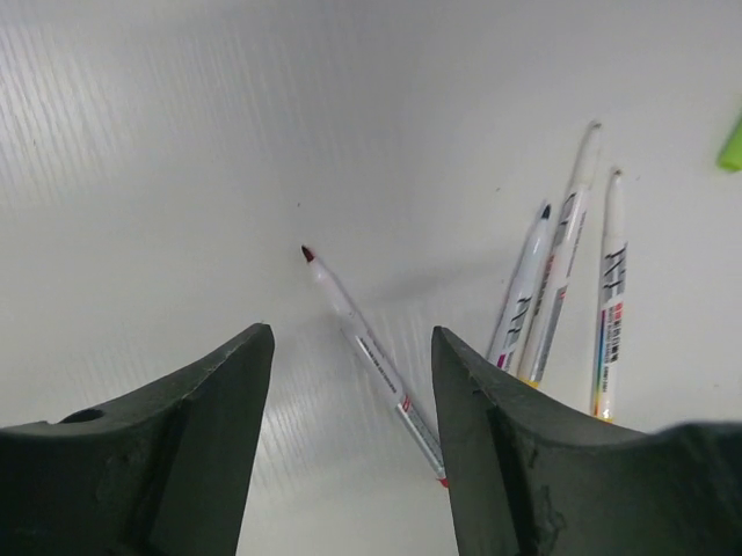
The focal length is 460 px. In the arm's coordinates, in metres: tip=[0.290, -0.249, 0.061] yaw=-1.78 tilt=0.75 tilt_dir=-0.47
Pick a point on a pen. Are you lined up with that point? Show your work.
Pen: pixel (354, 327)
Going straight down, the gripper lands at: (347, 308)
Gap right in the picture ~ 0.003 m
Gap up in the picture ~ -0.009 m
Picture right, in the arm's axes = (cos(yaw), sin(yaw)) = (cos(-1.78), sin(-1.78)) = (-0.208, -0.978)
Picture up, in the arm's axes = (-sin(yaw), cos(yaw)) = (0.978, -0.208)
Move = gap right * picture right + gap up * picture up = 0.003 * (-0.208, -0.978) + (-0.009) * (0.978, -0.208) = (-0.009, -0.001) m
New position = tip + move = (0.290, -0.249) + (-0.009, -0.001) = (0.281, -0.250) m
Distance to move = sqrt((-0.009)**2 + (-0.001)**2) = 0.009 m
Lined up (within 0.02 m)? 0.009 < 0.02, so yes
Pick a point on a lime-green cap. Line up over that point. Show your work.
Lime-green cap: pixel (727, 162)
Going straight down, the gripper lands at: (347, 308)
Gap right in the picture ~ 0.190 m
Gap up in the picture ~ 0.066 m
Picture right, in the arm's axes = (cos(yaw), sin(yaw)) = (cos(-1.78), sin(-1.78)) = (-0.208, -0.978)
Picture up, in the arm's axes = (-sin(yaw), cos(yaw)) = (0.978, -0.208)
Move = gap right * picture right + gap up * picture up = 0.190 * (-0.208, -0.978) + 0.066 * (0.978, -0.208) = (0.025, -0.200) m
New position = tip + move = (0.290, -0.249) + (0.025, -0.200) = (0.315, -0.449) m
Distance to move = sqrt(0.025**2 + (-0.200)**2) = 0.202 m
Lined up before moving (within 0.02 m)? 0.202 >= 0.02, so no
